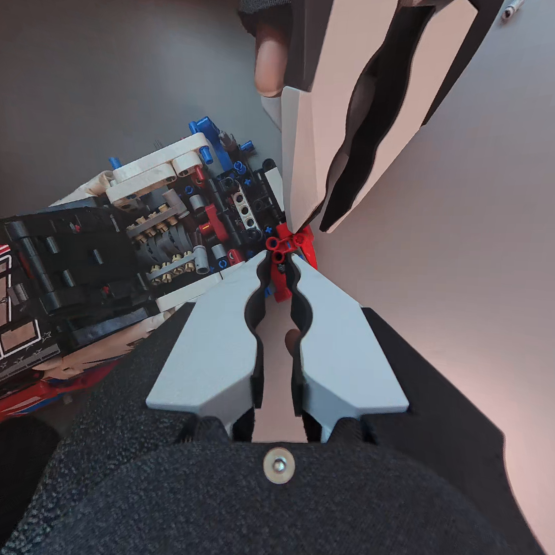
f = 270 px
Q: depth check: the spot at [260, 363] vs the lego car model located at [107, 246], which is farther
Answer in a sentence.
A: Of the spot at [260, 363] and the lego car model located at [107, 246], the more remote from the camera is the lego car model located at [107, 246].
Q: Of the spot at [183, 48] and the spot at [522, 122], is the latter farther from the camera?
A: no
Q: I'm trying to tell which is farther from the camera, the grey table located at [479, 271] or the spot at [332, 94]. Answer in a sentence.
A: Checking the grey table located at [479, 271] against the spot at [332, 94], the farther from the camera turns out to be the grey table located at [479, 271].
